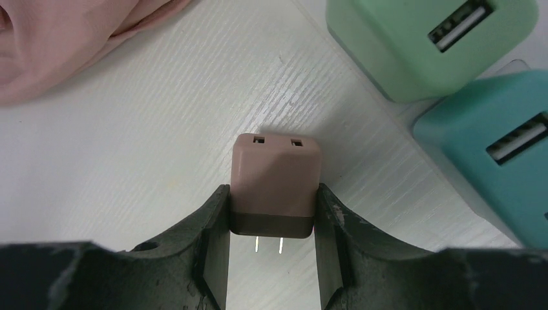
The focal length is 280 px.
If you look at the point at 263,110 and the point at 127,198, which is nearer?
the point at 263,110

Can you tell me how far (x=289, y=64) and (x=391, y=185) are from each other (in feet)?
0.263

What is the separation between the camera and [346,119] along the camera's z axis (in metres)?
0.140

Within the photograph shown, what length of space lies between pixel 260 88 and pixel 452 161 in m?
0.098

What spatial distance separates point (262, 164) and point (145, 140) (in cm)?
9.4

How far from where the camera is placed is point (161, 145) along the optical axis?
17.3 cm

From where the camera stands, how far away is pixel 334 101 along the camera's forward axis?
14.0 centimetres

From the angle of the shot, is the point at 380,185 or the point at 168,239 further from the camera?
the point at 380,185

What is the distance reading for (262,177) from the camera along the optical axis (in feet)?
0.411

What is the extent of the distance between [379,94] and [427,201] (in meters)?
0.058

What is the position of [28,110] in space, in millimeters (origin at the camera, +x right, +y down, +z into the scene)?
(-179, -32, 198)

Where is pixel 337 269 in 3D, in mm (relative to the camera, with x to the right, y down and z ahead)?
(19, 37, 90)

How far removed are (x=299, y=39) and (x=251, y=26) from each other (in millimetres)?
27

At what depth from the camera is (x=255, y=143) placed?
0.128 meters

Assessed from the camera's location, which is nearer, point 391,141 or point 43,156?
point 391,141

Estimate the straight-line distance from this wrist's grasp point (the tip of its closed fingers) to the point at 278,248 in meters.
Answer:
0.041

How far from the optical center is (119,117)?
0.177 meters

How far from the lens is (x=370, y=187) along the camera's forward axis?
0.144 metres

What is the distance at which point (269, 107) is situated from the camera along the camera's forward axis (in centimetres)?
14.9

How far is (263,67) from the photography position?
146 millimetres

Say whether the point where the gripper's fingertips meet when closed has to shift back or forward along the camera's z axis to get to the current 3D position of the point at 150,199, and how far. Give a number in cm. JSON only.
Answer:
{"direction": "forward", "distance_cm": 3.6}

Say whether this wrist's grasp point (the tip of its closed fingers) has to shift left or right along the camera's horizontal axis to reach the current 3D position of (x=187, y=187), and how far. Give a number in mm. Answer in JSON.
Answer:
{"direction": "left", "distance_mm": 55}

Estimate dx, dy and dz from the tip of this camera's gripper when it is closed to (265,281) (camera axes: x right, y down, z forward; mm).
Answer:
(-6, 60, 25)

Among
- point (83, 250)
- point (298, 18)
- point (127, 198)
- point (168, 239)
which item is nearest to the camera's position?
point (83, 250)

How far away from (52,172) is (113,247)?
7.2cm

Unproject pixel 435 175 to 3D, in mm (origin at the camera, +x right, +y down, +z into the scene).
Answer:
(76, 10, 134)

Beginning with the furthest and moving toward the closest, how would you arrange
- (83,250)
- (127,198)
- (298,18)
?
(127,198) > (298,18) > (83,250)
